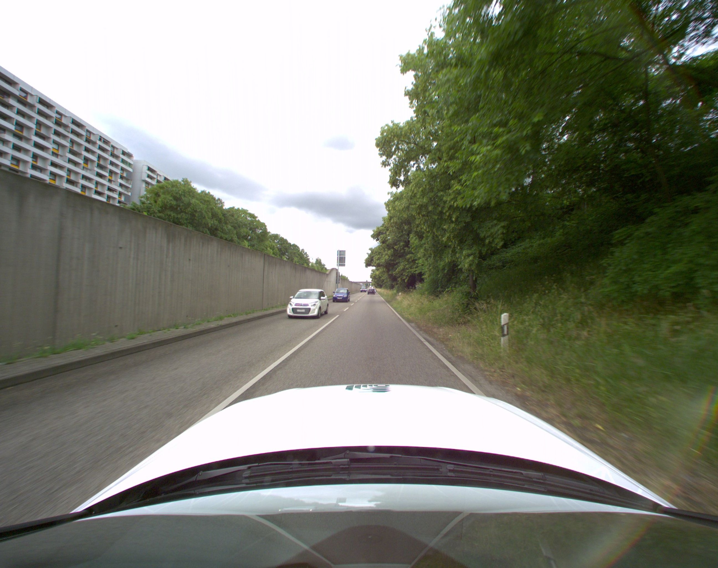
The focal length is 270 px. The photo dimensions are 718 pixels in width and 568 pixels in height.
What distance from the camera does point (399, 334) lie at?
874 centimetres

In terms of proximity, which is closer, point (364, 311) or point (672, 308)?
point (672, 308)

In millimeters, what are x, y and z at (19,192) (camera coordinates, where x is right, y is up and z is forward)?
(-6203, 1601, 4834)

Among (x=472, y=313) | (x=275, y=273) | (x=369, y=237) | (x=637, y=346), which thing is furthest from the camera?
(x=369, y=237)

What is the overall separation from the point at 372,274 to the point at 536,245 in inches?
2238

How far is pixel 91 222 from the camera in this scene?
20.0ft

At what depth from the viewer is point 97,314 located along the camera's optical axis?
627 cm

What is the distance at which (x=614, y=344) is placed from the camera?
3566mm

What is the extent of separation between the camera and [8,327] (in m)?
4.73

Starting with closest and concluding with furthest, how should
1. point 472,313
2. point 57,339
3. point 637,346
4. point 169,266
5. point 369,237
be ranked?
point 637,346, point 57,339, point 169,266, point 472,313, point 369,237

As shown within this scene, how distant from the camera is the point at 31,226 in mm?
5032

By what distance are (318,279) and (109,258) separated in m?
24.8

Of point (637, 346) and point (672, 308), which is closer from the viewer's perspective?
point (637, 346)

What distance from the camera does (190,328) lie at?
8.60 m

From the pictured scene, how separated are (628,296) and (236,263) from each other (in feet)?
44.5

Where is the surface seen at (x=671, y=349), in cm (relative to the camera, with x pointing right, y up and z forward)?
(339, -73, 296)

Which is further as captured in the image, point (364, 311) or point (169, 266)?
point (364, 311)

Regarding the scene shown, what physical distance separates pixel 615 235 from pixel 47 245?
1110 cm

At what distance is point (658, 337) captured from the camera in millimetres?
3186

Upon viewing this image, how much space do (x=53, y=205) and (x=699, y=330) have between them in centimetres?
1048

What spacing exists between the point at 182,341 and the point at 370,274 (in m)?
64.9

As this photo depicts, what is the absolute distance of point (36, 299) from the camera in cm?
514

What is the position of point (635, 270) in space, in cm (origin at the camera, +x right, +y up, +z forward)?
(487, 21, 482)
